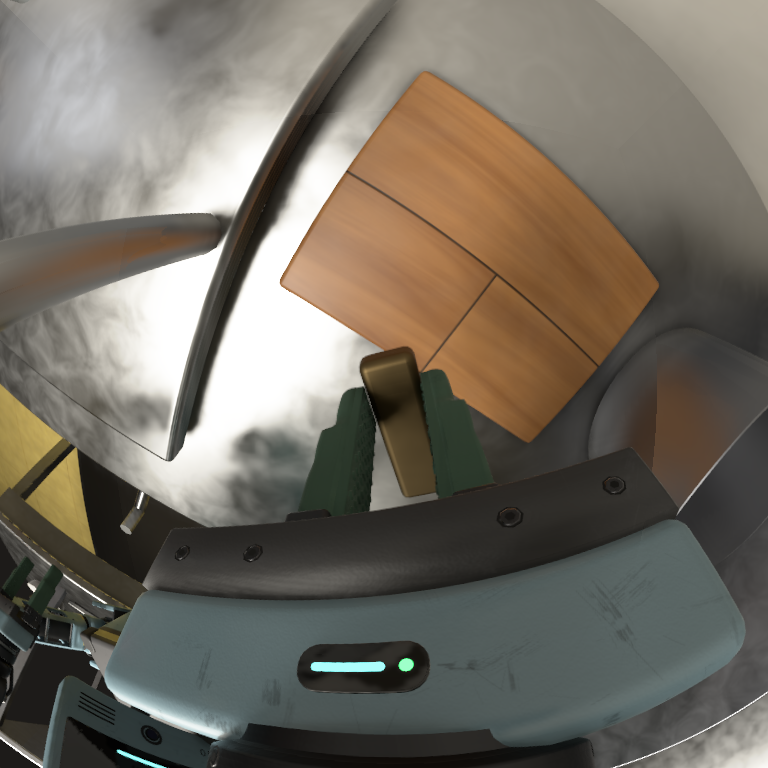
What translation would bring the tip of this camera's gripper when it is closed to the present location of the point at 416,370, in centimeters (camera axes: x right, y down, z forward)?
(0.7, -1.2, -1.0)

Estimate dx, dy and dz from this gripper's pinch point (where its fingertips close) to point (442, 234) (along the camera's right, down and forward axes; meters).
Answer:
(0.044, -0.133, 0.122)

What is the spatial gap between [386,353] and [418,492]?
0.07 m

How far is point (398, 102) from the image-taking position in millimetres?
223

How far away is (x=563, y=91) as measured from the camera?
0.696 feet

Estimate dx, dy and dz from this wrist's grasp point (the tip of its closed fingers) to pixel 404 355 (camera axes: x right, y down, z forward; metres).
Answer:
(0.002, -0.018, -0.013)

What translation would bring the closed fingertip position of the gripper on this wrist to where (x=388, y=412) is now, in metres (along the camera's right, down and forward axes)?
(-0.004, 0.006, -0.003)

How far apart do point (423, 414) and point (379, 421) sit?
2.0 centimetres

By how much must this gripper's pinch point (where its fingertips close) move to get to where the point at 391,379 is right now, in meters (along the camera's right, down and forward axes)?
(-0.003, -0.008, -0.010)

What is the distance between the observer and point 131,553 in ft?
5.43

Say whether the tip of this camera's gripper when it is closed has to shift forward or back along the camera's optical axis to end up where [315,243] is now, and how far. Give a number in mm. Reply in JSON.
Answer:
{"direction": "forward", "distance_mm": 127}

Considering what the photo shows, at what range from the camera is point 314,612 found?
1.83 inches

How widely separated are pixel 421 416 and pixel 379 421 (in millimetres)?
19

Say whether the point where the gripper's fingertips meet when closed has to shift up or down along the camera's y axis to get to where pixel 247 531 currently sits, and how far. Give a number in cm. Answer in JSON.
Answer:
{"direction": "down", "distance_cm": 2.6}

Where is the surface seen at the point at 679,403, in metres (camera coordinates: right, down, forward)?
(0.271, 0.018, 0.237)

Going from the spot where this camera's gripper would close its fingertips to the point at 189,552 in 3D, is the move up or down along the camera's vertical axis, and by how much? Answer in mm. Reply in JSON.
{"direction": "down", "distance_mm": 32}

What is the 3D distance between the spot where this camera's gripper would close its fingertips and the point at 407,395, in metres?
0.008

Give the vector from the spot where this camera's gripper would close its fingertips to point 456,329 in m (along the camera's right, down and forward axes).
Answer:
(0.061, -0.056, 0.160)

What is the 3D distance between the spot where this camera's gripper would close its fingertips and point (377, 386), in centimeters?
1.3

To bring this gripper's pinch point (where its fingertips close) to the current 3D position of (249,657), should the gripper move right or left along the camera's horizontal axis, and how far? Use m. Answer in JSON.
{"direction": "left", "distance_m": 0.027}
